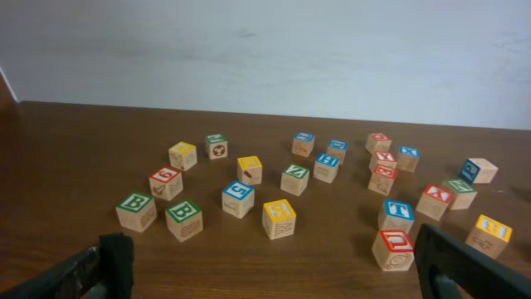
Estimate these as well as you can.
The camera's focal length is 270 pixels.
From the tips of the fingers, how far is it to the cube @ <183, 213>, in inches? ~8.8 in
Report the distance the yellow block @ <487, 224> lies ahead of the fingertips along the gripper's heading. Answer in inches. ~6.7 in
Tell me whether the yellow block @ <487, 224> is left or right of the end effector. right
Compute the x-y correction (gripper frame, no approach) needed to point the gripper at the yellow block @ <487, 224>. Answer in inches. right: 10.1 in and down: 5.6 in
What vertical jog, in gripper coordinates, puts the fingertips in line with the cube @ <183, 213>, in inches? down: 4.8 in
